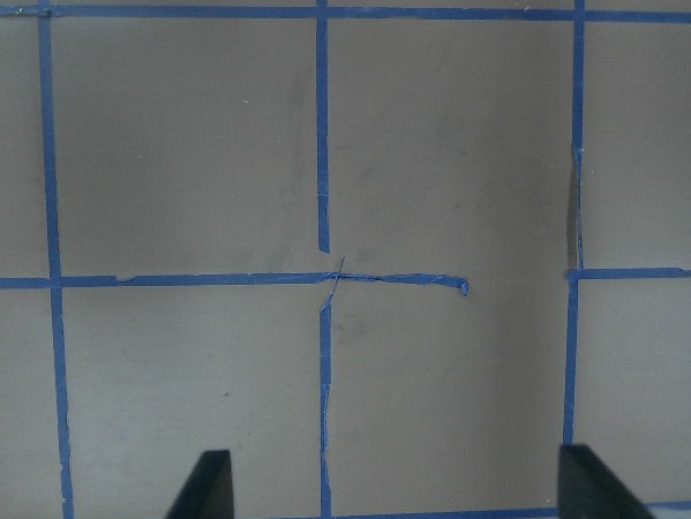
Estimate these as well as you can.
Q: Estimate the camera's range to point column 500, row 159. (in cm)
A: 50.3 centimeters.
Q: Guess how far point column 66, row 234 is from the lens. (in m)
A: 0.491 meters.
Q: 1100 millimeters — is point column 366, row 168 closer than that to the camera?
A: Yes.
